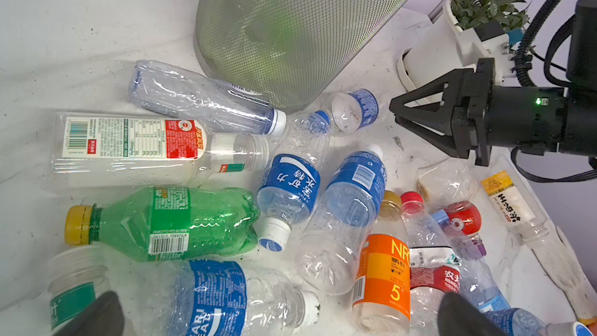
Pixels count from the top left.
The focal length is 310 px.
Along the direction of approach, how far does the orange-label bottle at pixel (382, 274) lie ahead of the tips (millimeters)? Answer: 155 millimeters
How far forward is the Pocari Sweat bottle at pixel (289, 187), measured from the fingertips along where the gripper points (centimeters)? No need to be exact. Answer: 21 centimeters
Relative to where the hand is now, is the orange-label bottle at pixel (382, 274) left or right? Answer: Right
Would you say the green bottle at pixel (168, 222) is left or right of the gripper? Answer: Left
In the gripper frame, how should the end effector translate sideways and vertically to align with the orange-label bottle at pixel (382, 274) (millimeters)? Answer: Right by 101 millimeters, down by 169 millimeters
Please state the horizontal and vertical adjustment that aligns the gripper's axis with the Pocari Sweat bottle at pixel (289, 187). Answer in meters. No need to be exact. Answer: Right by 0.01 meters, down by 0.11 meters
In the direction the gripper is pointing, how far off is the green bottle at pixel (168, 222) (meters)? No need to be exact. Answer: 0.14 meters
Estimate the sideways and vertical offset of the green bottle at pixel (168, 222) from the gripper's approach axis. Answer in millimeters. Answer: Left by 93 millimeters, down by 94 millimeters
